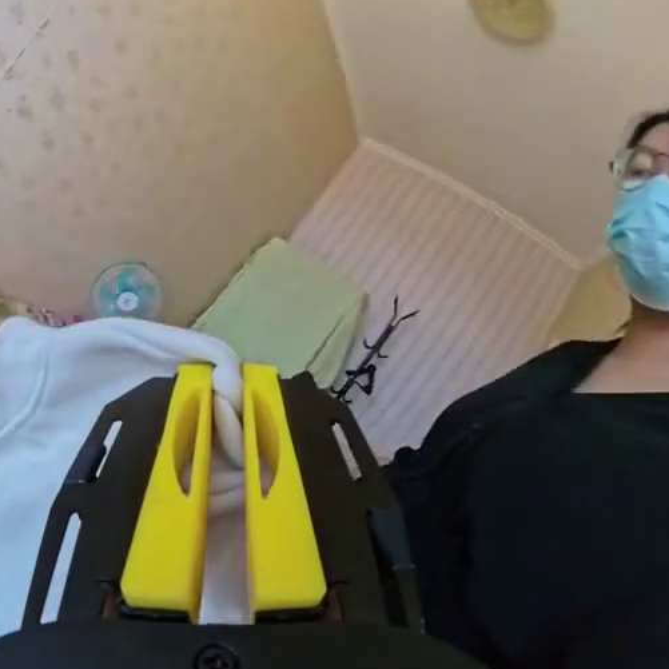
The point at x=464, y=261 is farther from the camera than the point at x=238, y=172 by 0.66 m.
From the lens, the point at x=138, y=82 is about 1.23 m away.
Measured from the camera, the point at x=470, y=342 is 2.62 m away.
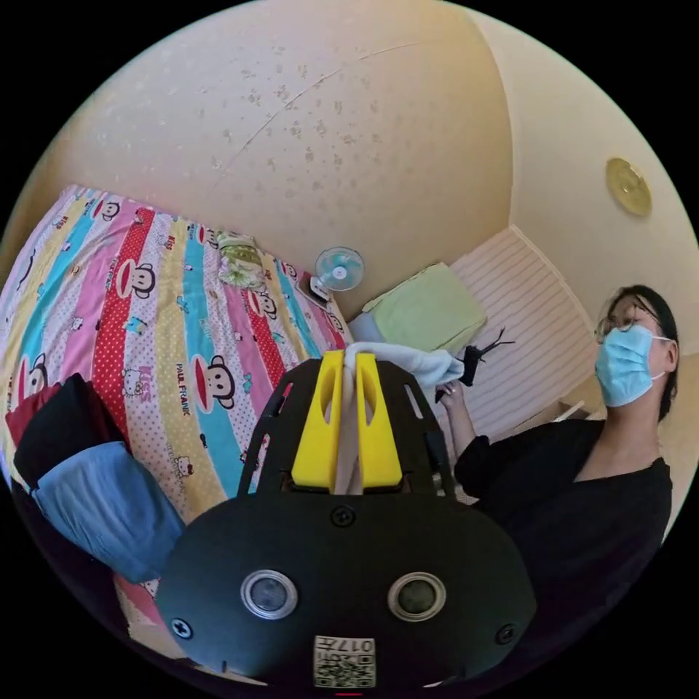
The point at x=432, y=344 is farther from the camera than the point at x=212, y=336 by 1.41 m.
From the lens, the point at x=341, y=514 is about 0.05 m away.
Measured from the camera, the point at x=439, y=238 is 1.78 m away.
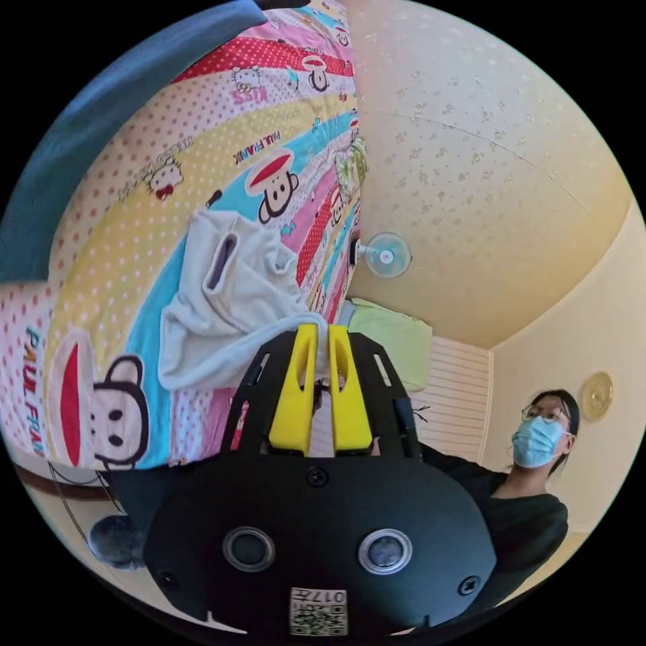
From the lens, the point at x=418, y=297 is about 1.93 m away.
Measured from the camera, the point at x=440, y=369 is 2.22 m away.
